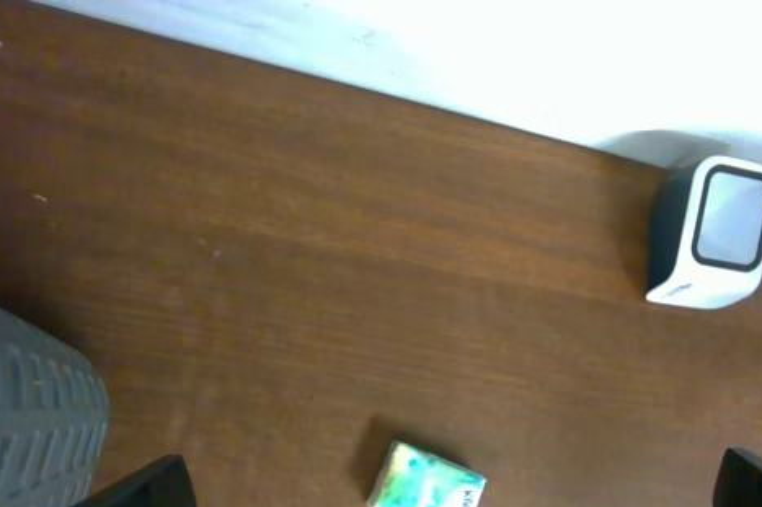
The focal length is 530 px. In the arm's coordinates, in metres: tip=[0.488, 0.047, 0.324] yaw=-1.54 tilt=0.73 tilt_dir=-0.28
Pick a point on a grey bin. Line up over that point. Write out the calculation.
Grey bin: pixel (20, 388)
Going straight down, the gripper lands at: (340, 430)
Offset right in the picture ~ -0.144 m
Offset up in the picture ~ 0.020 m
Picture right, in the arm's axes = (cos(yaw), sin(yaw)) = (cos(-1.54), sin(-1.54)) = (0.031, -1.000)
Picture up, in the arm's axes = (-sin(yaw), cos(yaw)) = (1.000, 0.031)
Move = offset right * picture right + offset up * picture up = -0.144 * (0.031, -1.000) + 0.020 * (1.000, 0.031) = (0.016, 0.145) m
Goal = tip + move = (0.488, 0.047) + (0.016, 0.145) = (0.504, 0.192) m
Distance to move = sqrt(0.016**2 + 0.145**2) = 0.146 m
Lined up before moving (within 0.02 m)? 0.146 >= 0.02, so no
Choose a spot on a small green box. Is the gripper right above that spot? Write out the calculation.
Small green box: pixel (426, 496)
Going straight down, the gripper lands at: (340, 430)
Offset right in the picture ~ 0.062 m
Offset up in the picture ~ -0.045 m
Picture right, in the arm's axes = (cos(yaw), sin(yaw)) = (cos(-1.54), sin(-1.54)) = (0.031, -1.000)
Picture up, in the arm's axes = (-sin(yaw), cos(yaw)) = (1.000, 0.031)
Move = offset right * picture right + offset up * picture up = 0.062 * (0.031, -1.000) + (-0.045) * (1.000, 0.031) = (-0.043, -0.063) m
Goal = tip + move = (0.488, 0.047) + (-0.043, -0.063) = (0.445, -0.016) m
Distance to move = sqrt((-0.043)**2 + (-0.063)**2) = 0.076 m
Lined up (within 0.02 m)? 0.076 >= 0.02, so no
